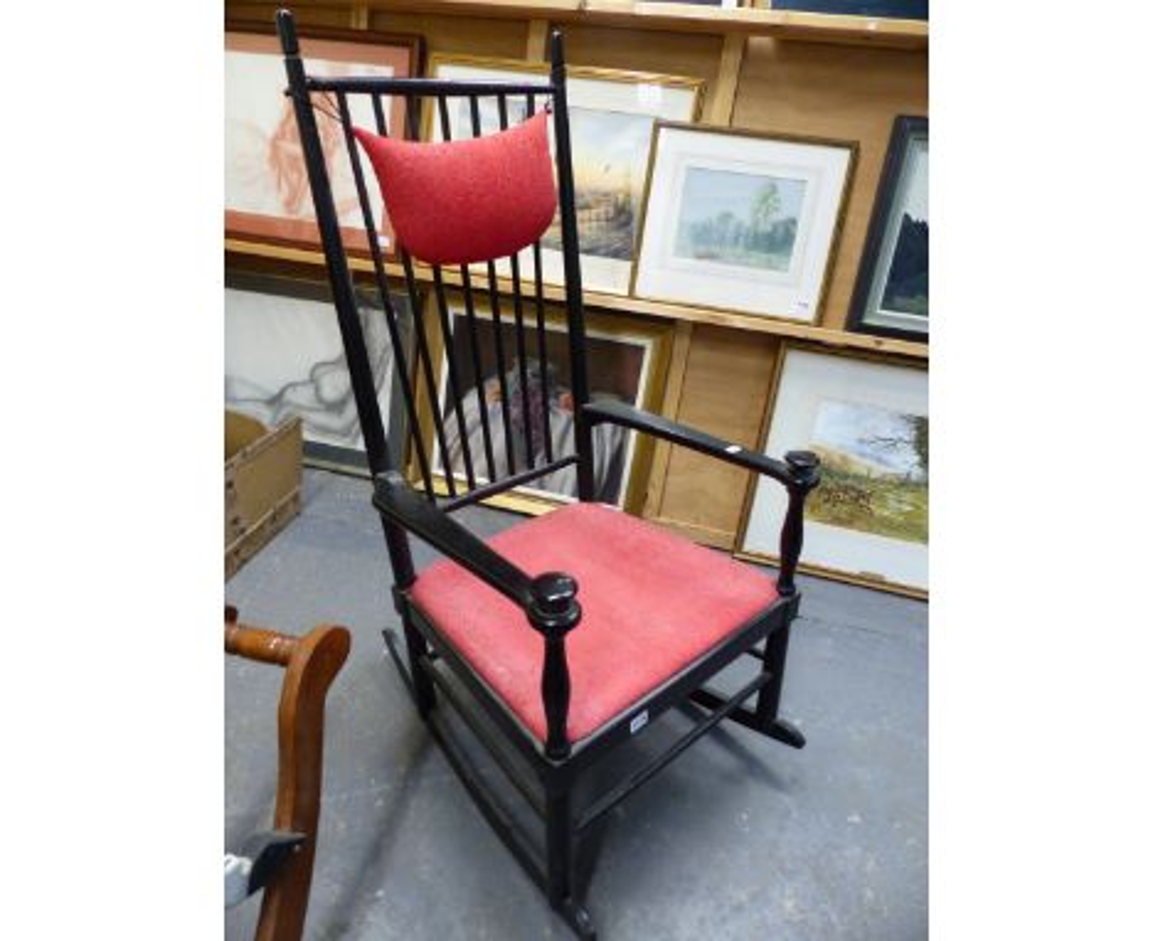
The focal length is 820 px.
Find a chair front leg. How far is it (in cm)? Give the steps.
Pixel: (787, 592)
Edge pixels: (772, 737), (804, 452)
Size in the image = √((804 - 772)² + (737 - 452)²) = 287 px
Physical size ≈ 52.0 cm
Distance from the camera = focal length × physical size / size in the image = 820 × 52.0 / 287 = 148.6 cm
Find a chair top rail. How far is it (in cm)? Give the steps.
Pixel: (427, 87)
Edge pixels: (309, 84), (555, 89)
Size in the image = √((555 - 309)² + (89 - 84)²) = 246 px
Physical size ≈ 37.7 cm
Distance from the camera = focal length × physical size / size in the image = 820 × 37.7 / 246 = 125.7 cm
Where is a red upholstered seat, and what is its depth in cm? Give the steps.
Pixel: (617, 602)
Edge pixels: (439, 629), (774, 589)
Size in the image = √((774 - 439)² + (629 - 589)²) = 337 px
Physical size ≈ 53.8 cm
Distance from the camera = focal length × physical size / size in the image = 820 × 53.8 / 337 = 130.9 cm
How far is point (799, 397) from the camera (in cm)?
201.1
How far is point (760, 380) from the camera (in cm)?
204.8
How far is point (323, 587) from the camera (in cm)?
198.1
